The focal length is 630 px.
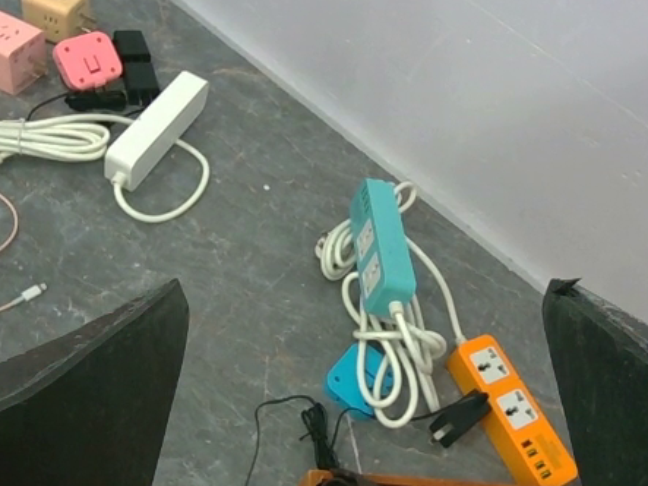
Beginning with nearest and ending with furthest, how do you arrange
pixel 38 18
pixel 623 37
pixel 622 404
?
pixel 622 404 → pixel 623 37 → pixel 38 18

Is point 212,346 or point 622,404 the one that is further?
point 212,346

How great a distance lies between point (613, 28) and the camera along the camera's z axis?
57.8 centimetres

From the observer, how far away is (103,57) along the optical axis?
29.07 inches

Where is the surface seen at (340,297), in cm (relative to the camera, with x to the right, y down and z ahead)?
(1.8, 5.7, 66.9)

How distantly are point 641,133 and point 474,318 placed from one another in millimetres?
261

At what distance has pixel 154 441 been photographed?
13.0 centimetres

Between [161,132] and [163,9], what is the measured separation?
0.308 meters

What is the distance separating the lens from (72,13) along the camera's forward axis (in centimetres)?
76.3

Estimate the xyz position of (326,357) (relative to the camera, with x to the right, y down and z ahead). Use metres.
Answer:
(0.004, 0.111, 0.620)

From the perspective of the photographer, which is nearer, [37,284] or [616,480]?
[616,480]

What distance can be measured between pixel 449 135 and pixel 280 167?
209 millimetres

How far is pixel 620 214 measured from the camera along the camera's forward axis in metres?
0.665

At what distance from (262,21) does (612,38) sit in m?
0.464

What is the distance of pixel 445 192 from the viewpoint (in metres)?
0.796

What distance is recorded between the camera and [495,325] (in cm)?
70.1

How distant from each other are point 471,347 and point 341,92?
38.4 cm

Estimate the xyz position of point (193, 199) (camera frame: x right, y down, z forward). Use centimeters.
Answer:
(-13.8, -4.7, 69.2)

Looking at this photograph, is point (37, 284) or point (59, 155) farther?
point (59, 155)

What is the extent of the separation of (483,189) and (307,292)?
10.35 inches

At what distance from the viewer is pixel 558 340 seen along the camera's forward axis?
0.449 feet

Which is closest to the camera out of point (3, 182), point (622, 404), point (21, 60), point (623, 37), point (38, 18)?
point (622, 404)

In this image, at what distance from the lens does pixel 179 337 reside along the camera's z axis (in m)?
0.149
